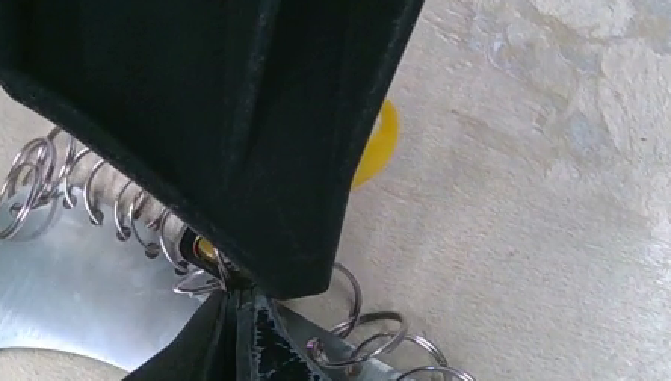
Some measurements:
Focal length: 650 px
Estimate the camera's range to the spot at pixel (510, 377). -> The camera is 155 mm from the spot at pixel (510, 377).
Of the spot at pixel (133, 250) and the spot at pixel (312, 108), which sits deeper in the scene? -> The spot at pixel (133, 250) is the more distant one.
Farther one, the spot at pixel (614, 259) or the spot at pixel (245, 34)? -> The spot at pixel (614, 259), I'd say.
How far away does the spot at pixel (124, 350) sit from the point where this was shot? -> It's roughly 165 mm from the lens.
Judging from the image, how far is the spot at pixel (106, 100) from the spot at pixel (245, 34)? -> About 23 mm.
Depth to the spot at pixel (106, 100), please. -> Somewhere near 93 mm.
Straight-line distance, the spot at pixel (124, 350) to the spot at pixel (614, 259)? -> Estimated: 124 mm.
